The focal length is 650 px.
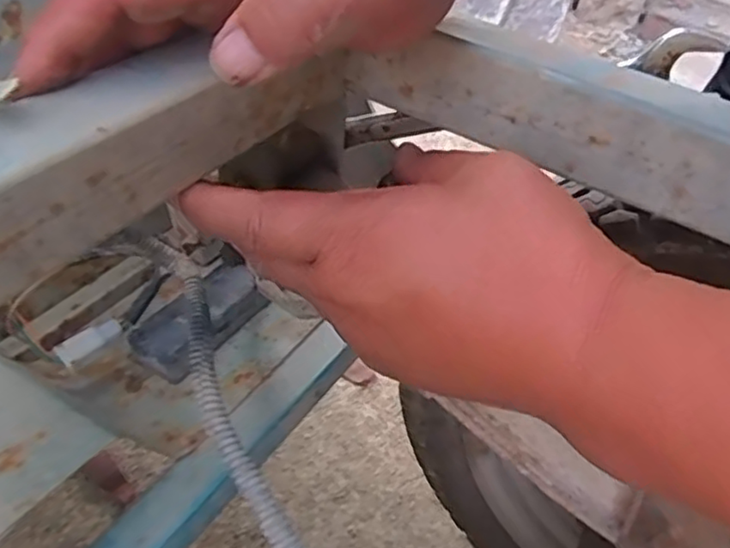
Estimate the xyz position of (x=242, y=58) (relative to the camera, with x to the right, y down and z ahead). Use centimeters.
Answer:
(-3.5, -6.2, 18.5)

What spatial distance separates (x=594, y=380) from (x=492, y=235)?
0.167 feet

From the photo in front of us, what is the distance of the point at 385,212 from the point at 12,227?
0.105 metres

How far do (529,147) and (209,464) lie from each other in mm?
217

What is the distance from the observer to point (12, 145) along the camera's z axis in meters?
0.174

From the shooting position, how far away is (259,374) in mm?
376

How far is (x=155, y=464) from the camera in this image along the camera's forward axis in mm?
324

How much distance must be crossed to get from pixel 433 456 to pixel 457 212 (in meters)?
0.350

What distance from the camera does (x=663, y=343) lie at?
6.73 inches

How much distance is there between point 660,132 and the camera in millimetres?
230

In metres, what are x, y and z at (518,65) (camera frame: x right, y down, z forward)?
(0.059, -0.080, 0.248)

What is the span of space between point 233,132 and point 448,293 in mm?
103

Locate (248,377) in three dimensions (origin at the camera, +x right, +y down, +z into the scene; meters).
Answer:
(-0.067, 0.060, 0.374)

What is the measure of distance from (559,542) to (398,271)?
375mm

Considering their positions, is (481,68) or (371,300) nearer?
(371,300)

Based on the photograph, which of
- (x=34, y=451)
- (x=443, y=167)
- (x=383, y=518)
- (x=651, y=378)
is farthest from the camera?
(x=383, y=518)

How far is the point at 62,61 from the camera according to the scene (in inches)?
7.43

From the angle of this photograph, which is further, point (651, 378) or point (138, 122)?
point (138, 122)

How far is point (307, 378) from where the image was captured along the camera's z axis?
1.224 feet

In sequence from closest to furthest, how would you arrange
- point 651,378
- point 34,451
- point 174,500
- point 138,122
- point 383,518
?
point 651,378 → point 138,122 → point 34,451 → point 174,500 → point 383,518

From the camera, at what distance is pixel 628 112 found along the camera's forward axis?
23.3 cm

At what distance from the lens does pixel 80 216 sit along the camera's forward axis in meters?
0.191
